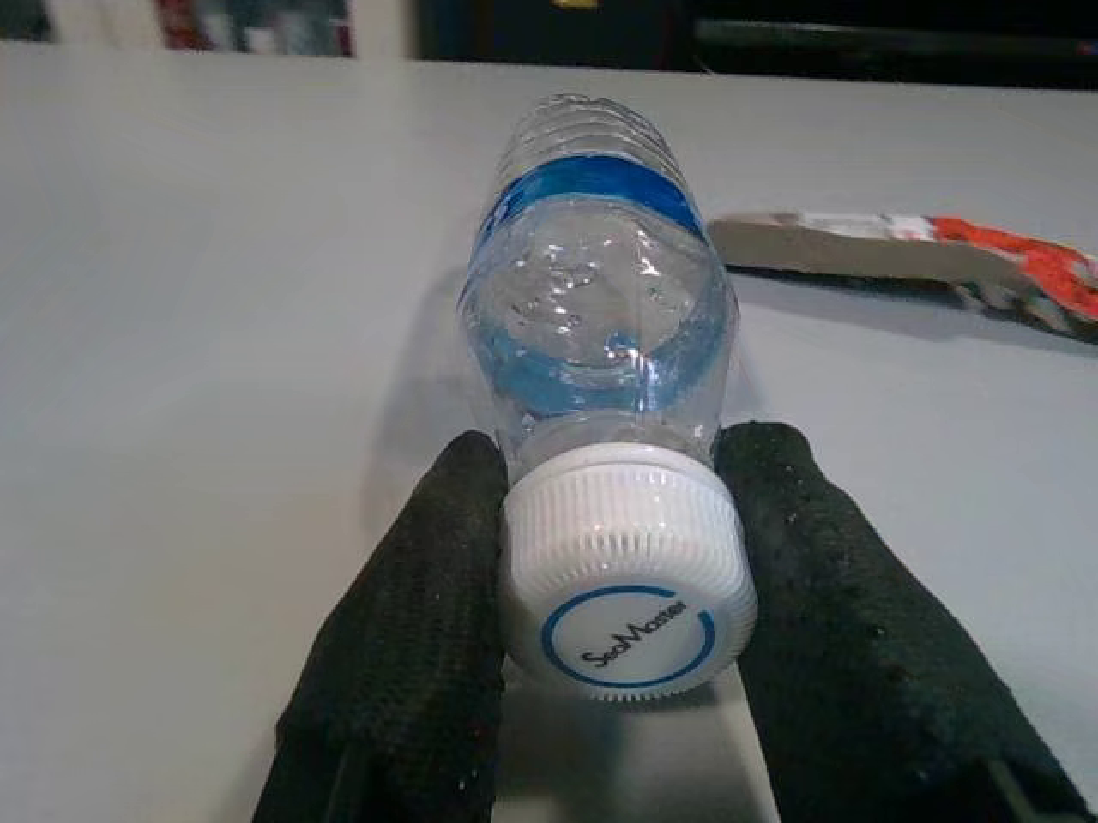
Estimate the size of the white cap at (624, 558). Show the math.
Real size ≈ 2.9 cm
Edges: (616, 442), (635, 699)
Size in the image = √((635 - 616)² + (699 - 442)²) = 258 px
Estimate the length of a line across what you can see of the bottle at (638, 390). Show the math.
Real size ≈ 3.8 cm
Edges: (493, 411), (724, 379)
Size in the image = √((724 - 493)² + (411 - 379)²) = 233 px
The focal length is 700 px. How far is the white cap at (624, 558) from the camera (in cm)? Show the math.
Distance from the camera = focal length × real size / size in the image = 700 × 2.9 / 258 = 7.9 cm
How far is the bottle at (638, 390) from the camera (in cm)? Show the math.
Distance from the camera = focal length × real size / size in the image = 700 × 3.8 / 233 = 11.4 cm
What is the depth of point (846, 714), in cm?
6.1
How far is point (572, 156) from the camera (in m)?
0.14
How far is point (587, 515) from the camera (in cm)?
7.4
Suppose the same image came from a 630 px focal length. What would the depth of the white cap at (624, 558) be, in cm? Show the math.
Distance from the camera = focal length × real size / size in the image = 630 × 2.9 / 258 = 7.1 cm
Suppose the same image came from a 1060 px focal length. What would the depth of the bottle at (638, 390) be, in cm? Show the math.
Distance from the camera = focal length × real size / size in the image = 1060 × 3.8 / 233 = 17.3 cm
